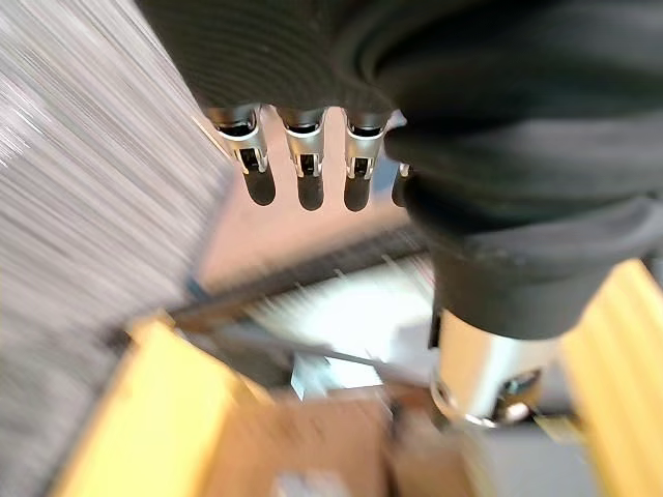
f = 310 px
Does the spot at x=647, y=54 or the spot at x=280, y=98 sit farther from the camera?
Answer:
spot at x=280, y=98
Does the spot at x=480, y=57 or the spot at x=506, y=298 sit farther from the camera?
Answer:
spot at x=506, y=298
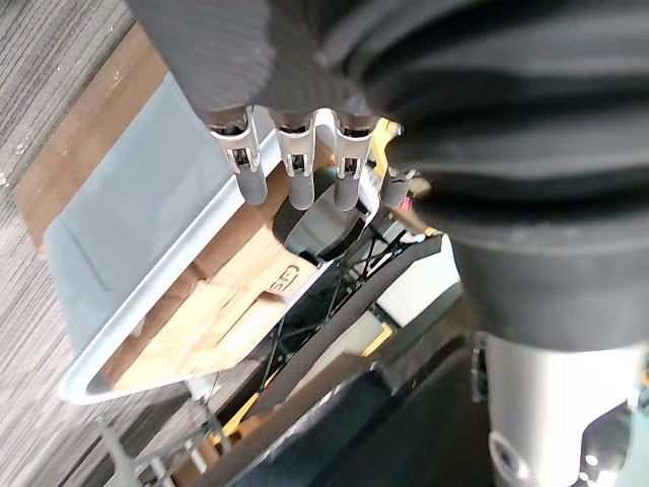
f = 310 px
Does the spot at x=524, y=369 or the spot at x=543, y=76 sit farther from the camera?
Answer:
spot at x=524, y=369
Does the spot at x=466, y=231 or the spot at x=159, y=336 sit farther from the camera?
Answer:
spot at x=159, y=336
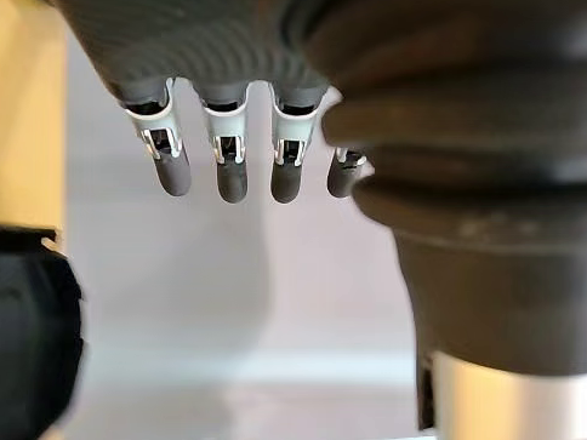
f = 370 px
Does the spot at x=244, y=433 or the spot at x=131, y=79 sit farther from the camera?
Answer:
spot at x=244, y=433
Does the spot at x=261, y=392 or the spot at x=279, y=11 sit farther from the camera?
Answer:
spot at x=261, y=392
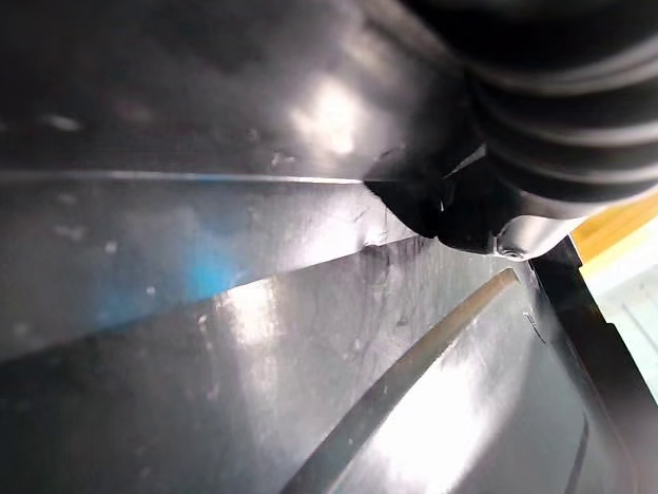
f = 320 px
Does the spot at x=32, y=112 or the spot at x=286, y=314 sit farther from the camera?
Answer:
spot at x=286, y=314
